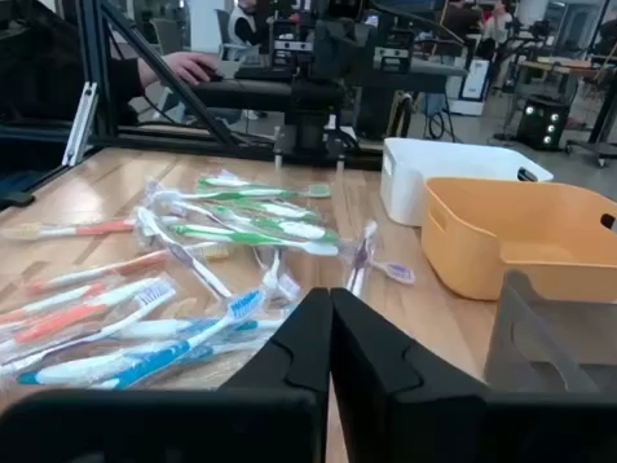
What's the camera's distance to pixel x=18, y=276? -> Looks like 36.5 centimeters.
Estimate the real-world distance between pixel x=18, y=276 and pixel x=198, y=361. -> I get 20.4 centimeters.
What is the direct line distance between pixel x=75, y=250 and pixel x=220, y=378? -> About 23.1 centimeters, straight-line.
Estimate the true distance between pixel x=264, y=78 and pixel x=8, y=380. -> It comes to 106.7 centimeters.
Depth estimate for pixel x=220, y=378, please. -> It's 28.6 centimeters away.
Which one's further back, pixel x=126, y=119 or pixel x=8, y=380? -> Pixel x=126, y=119 lies farther out.
